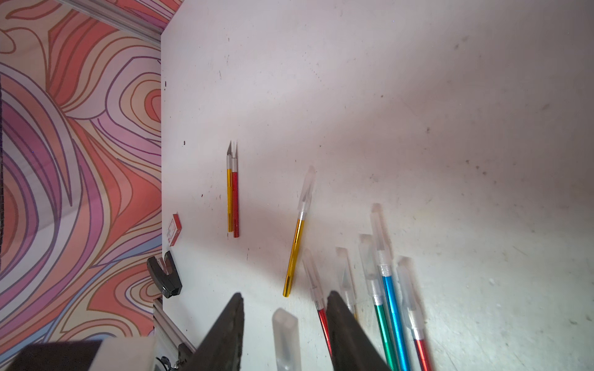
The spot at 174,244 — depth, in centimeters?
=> about 50.5 centimeters
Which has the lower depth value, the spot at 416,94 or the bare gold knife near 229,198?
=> the spot at 416,94
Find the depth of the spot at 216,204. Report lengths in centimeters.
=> about 37.4 centimeters
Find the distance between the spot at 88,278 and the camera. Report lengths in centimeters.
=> about 50.9 centimeters
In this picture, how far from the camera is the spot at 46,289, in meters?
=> about 0.461 meters
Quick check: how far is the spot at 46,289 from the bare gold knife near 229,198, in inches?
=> about 19.7 inches
